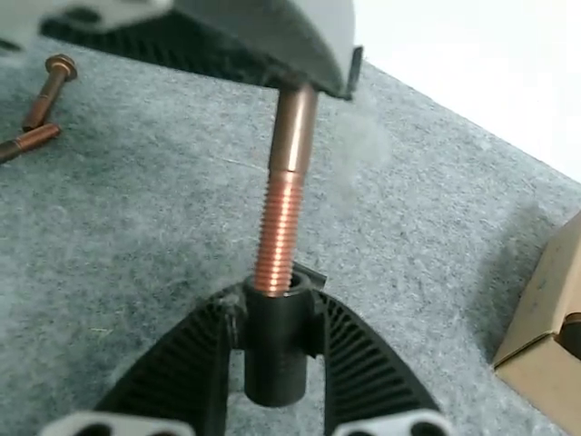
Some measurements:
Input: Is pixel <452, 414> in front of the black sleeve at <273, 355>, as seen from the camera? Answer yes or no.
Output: no
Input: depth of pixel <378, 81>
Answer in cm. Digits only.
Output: 43.7
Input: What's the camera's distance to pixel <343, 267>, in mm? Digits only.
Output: 261
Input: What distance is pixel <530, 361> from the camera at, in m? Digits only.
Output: 0.218
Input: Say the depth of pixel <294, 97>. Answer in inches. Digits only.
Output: 3.9
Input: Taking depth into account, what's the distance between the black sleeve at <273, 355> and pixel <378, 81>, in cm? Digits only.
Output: 38.4
